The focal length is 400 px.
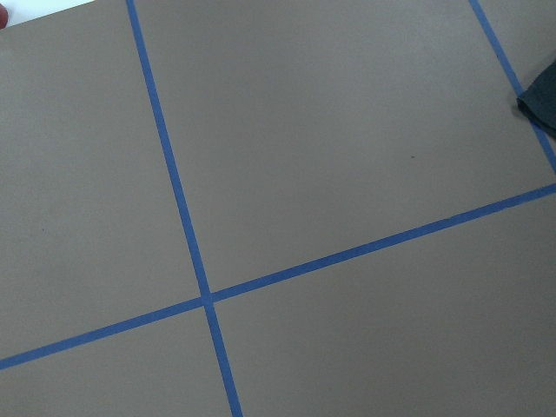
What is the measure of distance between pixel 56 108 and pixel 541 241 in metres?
0.561

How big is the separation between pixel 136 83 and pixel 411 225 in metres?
0.355

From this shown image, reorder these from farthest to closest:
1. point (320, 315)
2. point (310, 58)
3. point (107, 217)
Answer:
point (310, 58), point (107, 217), point (320, 315)

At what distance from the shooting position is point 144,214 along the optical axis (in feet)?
1.457

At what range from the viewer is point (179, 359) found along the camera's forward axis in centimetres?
40.9

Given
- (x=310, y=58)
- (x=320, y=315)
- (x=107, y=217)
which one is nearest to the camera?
(x=320, y=315)

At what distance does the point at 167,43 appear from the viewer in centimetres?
49.1

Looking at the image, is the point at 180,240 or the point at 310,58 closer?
the point at 180,240

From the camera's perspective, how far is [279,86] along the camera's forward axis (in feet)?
1.548

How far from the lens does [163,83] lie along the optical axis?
18.85 inches

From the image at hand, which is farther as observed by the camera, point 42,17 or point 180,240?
point 42,17

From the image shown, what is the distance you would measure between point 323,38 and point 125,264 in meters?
0.346

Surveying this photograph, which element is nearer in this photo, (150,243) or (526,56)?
(150,243)

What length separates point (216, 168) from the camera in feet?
1.485

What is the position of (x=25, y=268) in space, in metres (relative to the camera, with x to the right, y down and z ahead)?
(-0.274, 0.062, 0.436)

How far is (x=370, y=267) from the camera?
16.59 inches

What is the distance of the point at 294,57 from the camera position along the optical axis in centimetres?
47.9

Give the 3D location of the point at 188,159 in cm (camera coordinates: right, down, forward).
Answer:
(-10.1, -5.8, 45.6)

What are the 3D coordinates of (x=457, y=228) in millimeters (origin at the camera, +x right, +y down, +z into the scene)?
(189, 19, 426)

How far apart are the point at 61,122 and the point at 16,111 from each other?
2.29 inches

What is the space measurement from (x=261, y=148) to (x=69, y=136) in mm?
224

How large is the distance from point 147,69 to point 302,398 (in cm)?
40.7

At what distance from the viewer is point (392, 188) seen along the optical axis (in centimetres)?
43.9
